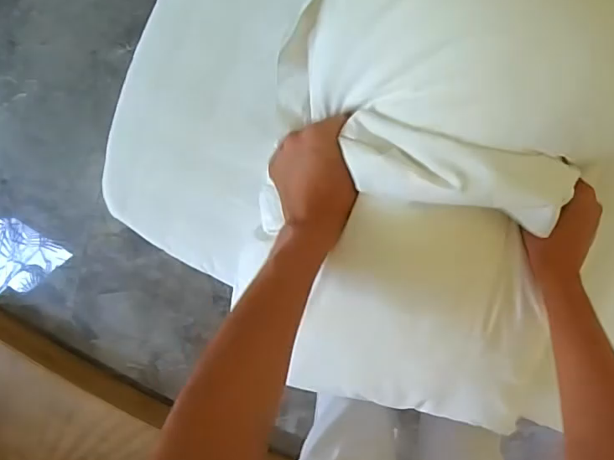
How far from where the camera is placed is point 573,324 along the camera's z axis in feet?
1.366

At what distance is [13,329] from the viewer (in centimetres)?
149.6

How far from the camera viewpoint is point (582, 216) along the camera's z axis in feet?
1.532

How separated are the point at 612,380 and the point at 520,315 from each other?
154mm

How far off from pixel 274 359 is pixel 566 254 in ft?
0.961

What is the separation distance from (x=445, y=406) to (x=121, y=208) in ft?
1.660

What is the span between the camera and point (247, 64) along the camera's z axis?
0.570 m

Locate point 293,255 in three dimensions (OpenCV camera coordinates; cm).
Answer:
(-1.2, 2.3, 45.6)

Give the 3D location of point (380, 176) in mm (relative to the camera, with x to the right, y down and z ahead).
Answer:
(66, -48, 463)

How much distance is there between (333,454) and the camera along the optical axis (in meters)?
0.663

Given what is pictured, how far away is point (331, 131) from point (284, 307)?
174mm

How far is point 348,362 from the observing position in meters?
0.567

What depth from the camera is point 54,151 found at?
1.294 meters

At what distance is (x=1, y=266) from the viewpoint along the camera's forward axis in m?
2.823

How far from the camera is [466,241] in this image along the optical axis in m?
0.484

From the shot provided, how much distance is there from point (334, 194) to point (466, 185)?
0.124m

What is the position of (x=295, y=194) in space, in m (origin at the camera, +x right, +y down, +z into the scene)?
(-0.012, -0.035, 0.504)
